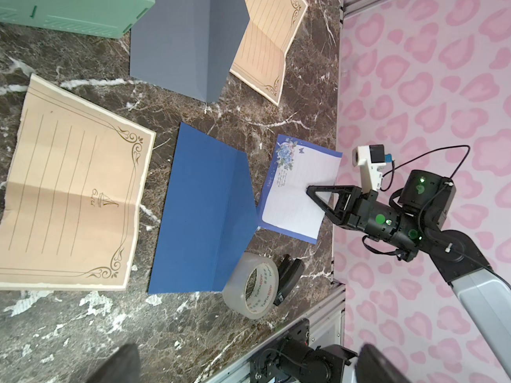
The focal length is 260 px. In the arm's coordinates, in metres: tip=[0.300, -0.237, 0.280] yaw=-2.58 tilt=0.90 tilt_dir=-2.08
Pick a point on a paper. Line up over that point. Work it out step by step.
Paper: pixel (65, 243)
Spot straight below the gripper: (61, 248)
Gap right in the picture ≈ 0.004 m
Gap up in the picture ≈ 0.004 m
Picture right, in the arm's axes = (cos(yaw), sin(yaw)) = (cos(-2.58), sin(-2.58)) = (-0.846, -0.533)
Picture up, in the arm's axes = (-sin(yaw), cos(yaw)) = (0.533, -0.846)
Move = gap right · picture right + gap up · picture up = 0.004 · (-0.846, -0.533) + 0.004 · (0.533, -0.846) = (-0.001, -0.006) m
New position = tip + move = (0.300, -0.237) + (-0.001, -0.006) = (0.299, -0.243) m
Distance to move = √((-0.001)² + (-0.006)²) = 0.006 m
Lined up to begin with (within 0.02 m)? 0.006 < 0.02, so yes
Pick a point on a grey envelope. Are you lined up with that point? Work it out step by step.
Grey envelope: pixel (188, 34)
Spot straight below the gripper: (61, 248)
Gap right in the picture ≈ 0.155 m
Gap up in the picture ≈ 0.249 m
Picture right, in the arm's axes = (cos(yaw), sin(yaw)) = (cos(-2.58), sin(-2.58)) = (-0.846, -0.533)
Picture up, in the arm's axes = (-sin(yaw), cos(yaw)) = (0.533, -0.846)
Move = gap right · picture right + gap up · picture up = 0.155 · (-0.846, -0.533) + 0.249 · (0.533, -0.846) = (0.002, -0.293) m
New position = tip + move = (0.300, -0.237) + (0.002, -0.293) = (0.302, -0.530) m
Distance to move = √(0.002² + (-0.293)²) = 0.293 m
Lined up (within 0.02 m)? 0.293 ≥ 0.02, so no
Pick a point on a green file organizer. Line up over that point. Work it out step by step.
Green file organizer: pixel (67, 2)
Spot straight below the gripper: (61, 248)
Gap right in the picture ≈ 0.003 m
Gap up in the picture ≈ 0.198 m
Picture right, in the arm's axes = (cos(yaw), sin(yaw)) = (cos(-2.58), sin(-2.58)) = (-0.846, -0.533)
Picture up, in the arm's axes = (-sin(yaw), cos(yaw)) = (0.533, -0.846)
Move = gap right · picture right + gap up · picture up = 0.003 · (-0.846, -0.533) + 0.198 · (0.533, -0.846) = (0.103, -0.169) m
New position = tip + move = (0.300, -0.237) + (0.103, -0.169) = (0.403, -0.406) m
Distance to move = √(0.103² + (-0.169)²) = 0.198 m
Lined up to begin with (within 0.02 m)? 0.198 ≥ 0.02, so no
